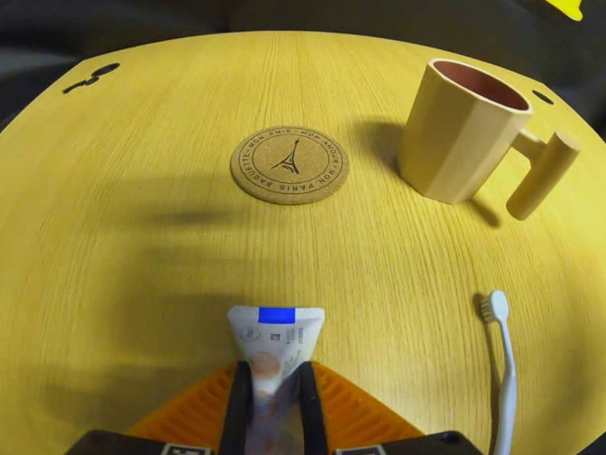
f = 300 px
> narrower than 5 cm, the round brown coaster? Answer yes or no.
No
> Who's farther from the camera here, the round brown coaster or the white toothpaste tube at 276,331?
round brown coaster
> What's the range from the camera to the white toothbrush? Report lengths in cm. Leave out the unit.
14.6
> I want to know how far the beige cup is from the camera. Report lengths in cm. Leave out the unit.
12.7
